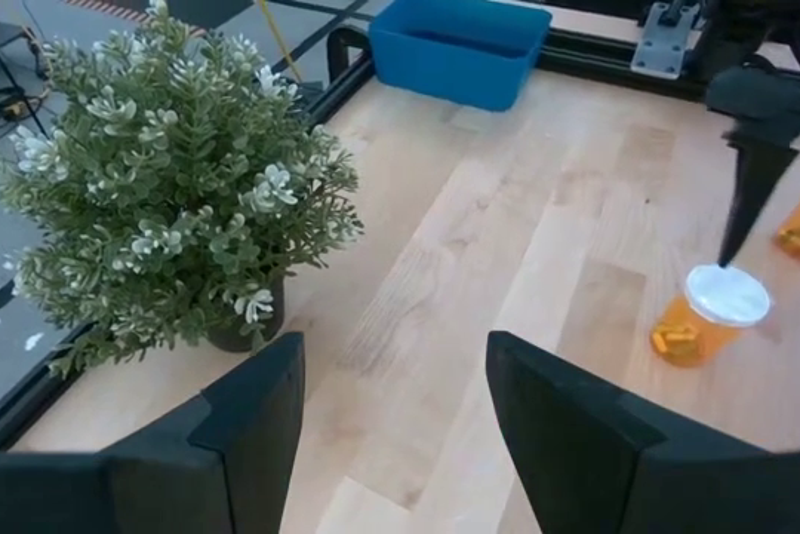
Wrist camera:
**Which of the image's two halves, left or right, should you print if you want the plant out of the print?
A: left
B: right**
B

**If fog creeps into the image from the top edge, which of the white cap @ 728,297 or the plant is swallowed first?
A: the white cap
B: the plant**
B

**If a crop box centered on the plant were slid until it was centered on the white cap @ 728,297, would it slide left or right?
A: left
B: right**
B

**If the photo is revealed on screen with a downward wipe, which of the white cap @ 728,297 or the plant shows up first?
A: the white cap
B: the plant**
B

